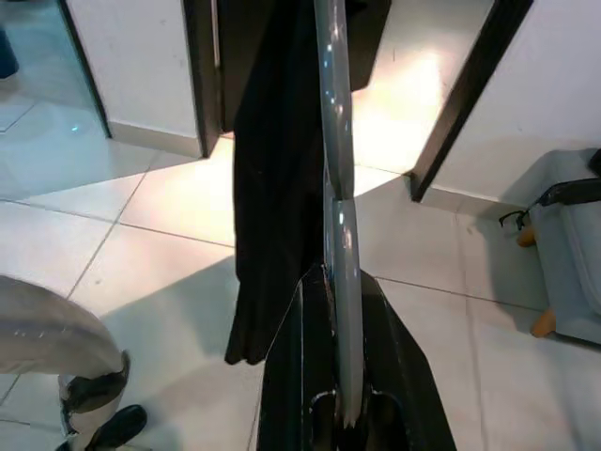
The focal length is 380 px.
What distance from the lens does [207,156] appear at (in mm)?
1318

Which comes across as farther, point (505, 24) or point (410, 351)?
point (505, 24)

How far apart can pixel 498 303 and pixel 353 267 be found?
114.5 centimetres

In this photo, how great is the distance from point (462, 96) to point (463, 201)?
0.364m

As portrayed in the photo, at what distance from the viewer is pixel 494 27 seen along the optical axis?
902mm

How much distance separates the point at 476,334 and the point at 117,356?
85.2 cm

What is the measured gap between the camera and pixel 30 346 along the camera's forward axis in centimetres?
44.1

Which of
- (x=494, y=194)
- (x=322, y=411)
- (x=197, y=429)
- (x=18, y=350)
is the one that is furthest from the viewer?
(x=494, y=194)

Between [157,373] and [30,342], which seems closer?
[30,342]

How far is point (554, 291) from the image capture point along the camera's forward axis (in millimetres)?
967

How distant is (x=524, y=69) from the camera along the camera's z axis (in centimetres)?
92.4

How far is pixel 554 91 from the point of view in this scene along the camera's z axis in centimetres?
93.8

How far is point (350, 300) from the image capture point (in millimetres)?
67

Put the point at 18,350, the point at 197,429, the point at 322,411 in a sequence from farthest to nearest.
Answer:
1. the point at 197,429
2. the point at 18,350
3. the point at 322,411

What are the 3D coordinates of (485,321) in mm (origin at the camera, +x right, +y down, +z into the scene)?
(500, 271, 1014)

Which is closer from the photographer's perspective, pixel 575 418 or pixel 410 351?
pixel 410 351

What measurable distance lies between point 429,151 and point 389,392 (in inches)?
48.24

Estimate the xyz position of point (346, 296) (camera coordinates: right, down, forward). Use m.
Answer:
(0.008, 0.013, 0.067)

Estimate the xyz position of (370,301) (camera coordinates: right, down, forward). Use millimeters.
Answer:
(15, 17, 81)

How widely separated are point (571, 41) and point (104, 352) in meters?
1.135

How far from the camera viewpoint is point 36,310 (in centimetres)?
44.5

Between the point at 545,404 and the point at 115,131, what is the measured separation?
1.513 meters

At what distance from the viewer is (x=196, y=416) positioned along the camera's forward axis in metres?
0.840
